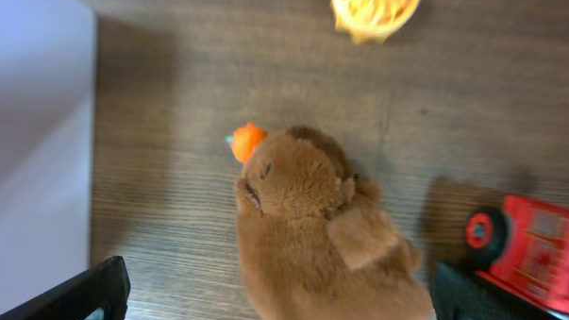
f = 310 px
When you look at this photo, can you tell me which of the two, the spot at (353, 256) or the spot at (12, 177), is positioned farther away from the camera that took it? Reply in plain English.

Checking the spot at (353, 256) against the spot at (12, 177), the farther from the camera turns out to be the spot at (12, 177).

Which is the far one, the spot at (448, 277) or the spot at (518, 66)? Reply in plain English.

Seen from the camera, of the spot at (448, 277) and the spot at (518, 66) the further one is the spot at (518, 66).

How far back from the lens is the spot at (343, 61) in centimetres? Reply in plain English.

The camera depth at the spot at (343, 61) is 20.7 cm.

How far is the spot at (467, 193) from where the picture was taken in centimetres? Reply in plain English.

The spot at (467, 193) has a depth from the camera of 20.7 cm.

Checking: how far is the spot at (537, 194) from my camera right now in centimetres? Reply in plain English.

Looking through the camera, the spot at (537, 194) is about 20.5 cm away.

